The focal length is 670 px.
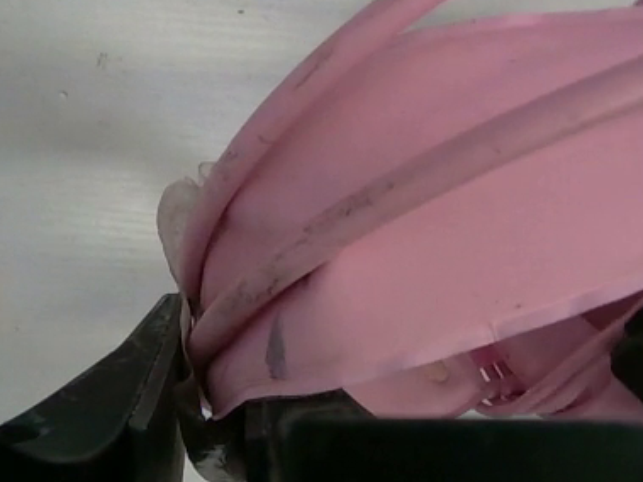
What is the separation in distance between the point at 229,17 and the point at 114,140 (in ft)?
0.216

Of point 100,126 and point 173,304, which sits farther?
point 100,126

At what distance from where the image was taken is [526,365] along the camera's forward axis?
206mm

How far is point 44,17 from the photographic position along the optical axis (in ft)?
0.766

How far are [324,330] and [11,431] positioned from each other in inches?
1.72

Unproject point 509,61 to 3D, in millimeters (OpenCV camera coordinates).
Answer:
(27, -26, 100)

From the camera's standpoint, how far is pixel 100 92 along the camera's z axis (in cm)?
24.9

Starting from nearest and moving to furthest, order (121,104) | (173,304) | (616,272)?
(616,272) → (173,304) → (121,104)

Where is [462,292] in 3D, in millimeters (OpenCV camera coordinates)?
(19, 7, 93)

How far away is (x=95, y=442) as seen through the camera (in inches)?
2.70

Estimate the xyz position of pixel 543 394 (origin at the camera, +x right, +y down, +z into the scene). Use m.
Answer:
(0.063, 0.044, 0.199)

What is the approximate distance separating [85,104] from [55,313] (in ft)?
0.292

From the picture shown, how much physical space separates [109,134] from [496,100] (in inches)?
7.56

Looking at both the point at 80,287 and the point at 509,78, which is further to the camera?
the point at 80,287

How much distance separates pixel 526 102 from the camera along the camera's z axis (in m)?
0.097

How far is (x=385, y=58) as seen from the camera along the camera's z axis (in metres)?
0.104

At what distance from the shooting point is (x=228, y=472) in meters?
0.114

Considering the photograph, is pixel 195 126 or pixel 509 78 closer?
pixel 509 78

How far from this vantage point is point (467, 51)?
0.101m

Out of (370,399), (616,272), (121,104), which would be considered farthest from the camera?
(121,104)

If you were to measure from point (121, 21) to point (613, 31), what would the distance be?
0.190 m

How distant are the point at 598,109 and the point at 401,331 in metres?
0.041

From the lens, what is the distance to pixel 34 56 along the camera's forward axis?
23.6 centimetres
